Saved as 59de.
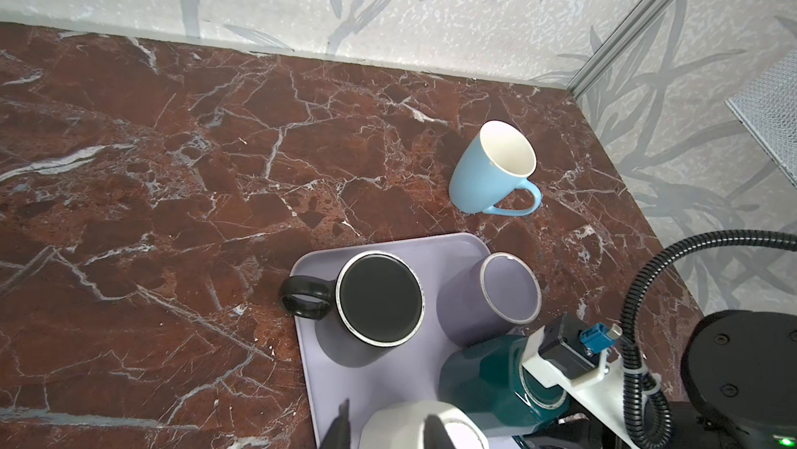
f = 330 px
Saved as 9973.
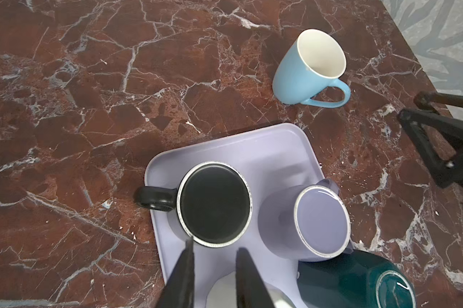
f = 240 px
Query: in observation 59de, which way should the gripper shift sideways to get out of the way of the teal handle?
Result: Left.
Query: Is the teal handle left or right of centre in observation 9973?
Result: Right.
